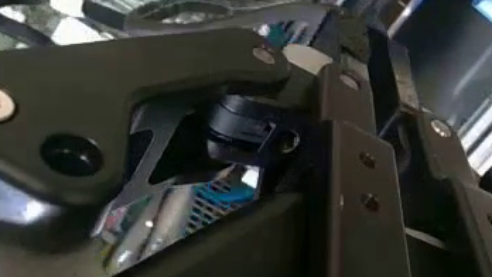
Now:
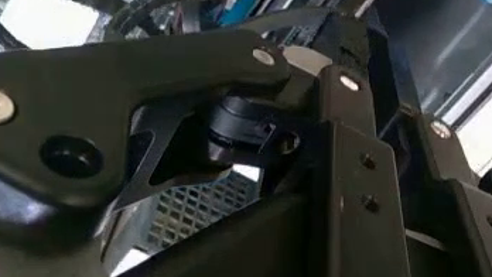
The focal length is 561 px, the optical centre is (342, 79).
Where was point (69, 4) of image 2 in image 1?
hidden
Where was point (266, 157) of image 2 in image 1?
on the gripper
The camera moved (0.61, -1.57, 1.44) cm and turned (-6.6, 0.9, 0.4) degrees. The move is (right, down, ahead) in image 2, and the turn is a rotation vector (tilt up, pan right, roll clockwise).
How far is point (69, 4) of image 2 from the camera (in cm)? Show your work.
Same point in image 1: hidden, so can't triangulate
Depth ≈ 31.5 cm
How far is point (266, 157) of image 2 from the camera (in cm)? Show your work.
Same point in image 1: it moves with the camera, so can't triangulate
Depth ≈ 10.9 cm
